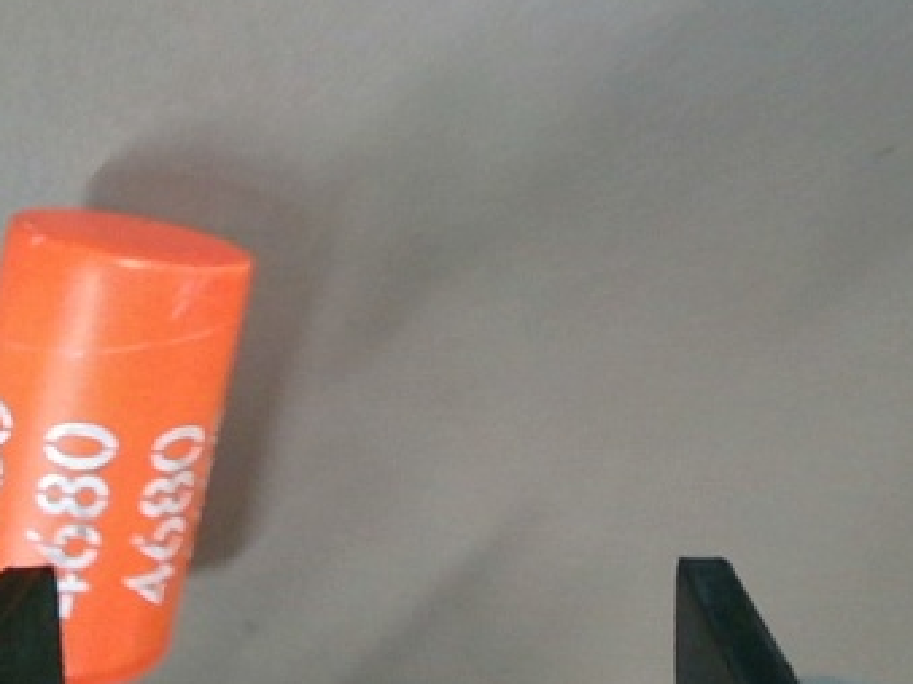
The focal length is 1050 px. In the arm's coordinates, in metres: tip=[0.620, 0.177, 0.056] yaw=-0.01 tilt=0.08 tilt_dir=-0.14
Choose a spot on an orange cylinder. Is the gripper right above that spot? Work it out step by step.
Orange cylinder: pixel (98, 394)
Spot straight below the gripper: (369, 446)
Error right in the picture ≈ -0.046 m
Error up in the picture ≈ 0.027 m
Picture right, in the arm's axes = (cos(yaw), sin(yaw)) = (cos(-0.01), sin(-0.01)) = (1.000, -0.010)
Picture up, in the arm's axes = (-sin(yaw), cos(yaw)) = (0.010, 1.000)
Move = error right × picture right + error up × picture up = -0.046 × (1.000, -0.010) + 0.027 × (0.010, 1.000) = (-0.046, 0.027) m
New position = tip + move = (0.620, 0.177) + (-0.046, 0.027) = (0.574, 0.204) m
Length of the move = √((-0.046)² + 0.027²) = 0.053 m
Lined up (within 0.02 m)? 0.053 ≥ 0.02, so no
